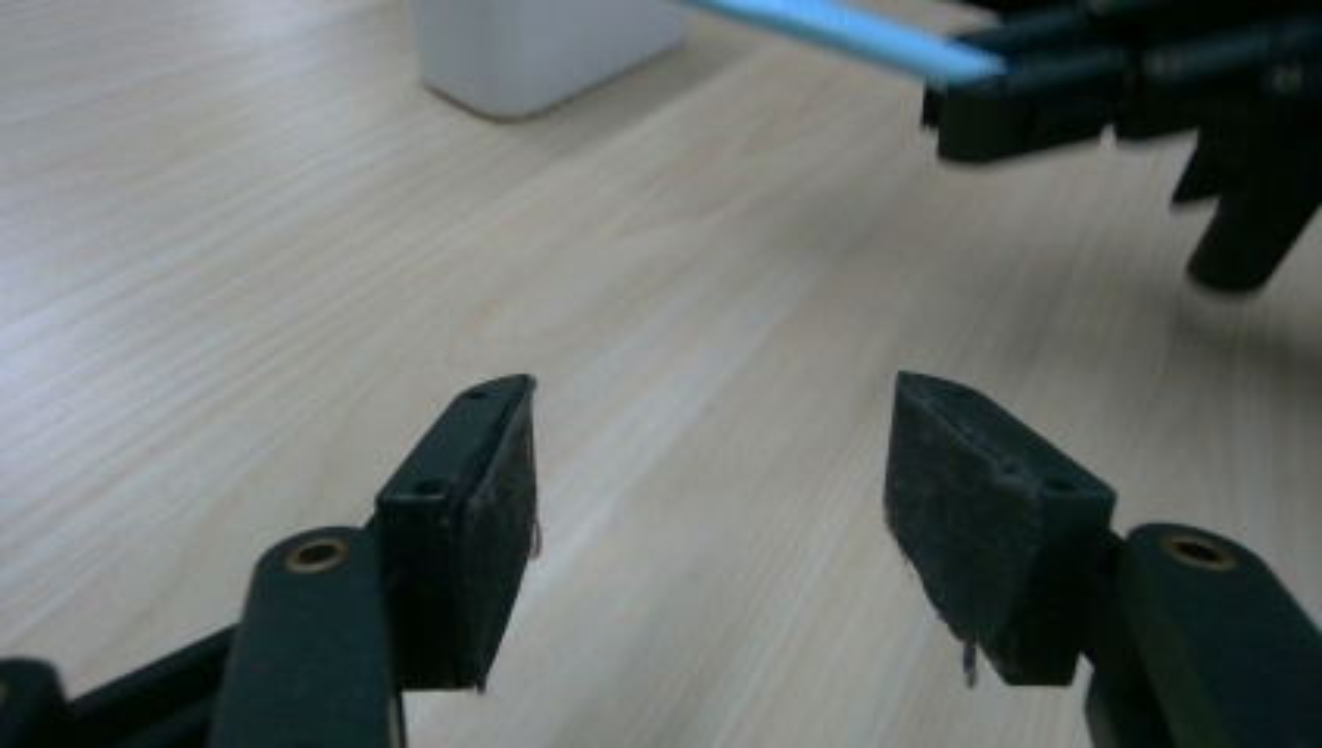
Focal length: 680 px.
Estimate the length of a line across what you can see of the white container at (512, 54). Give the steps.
True span ≈ 11.1 cm
Edges: (419, 59), (650, 59)
Span in the image = 650 - 419 = 231 px
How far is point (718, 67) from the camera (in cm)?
35.4
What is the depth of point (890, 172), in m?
0.302
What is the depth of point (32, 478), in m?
0.166
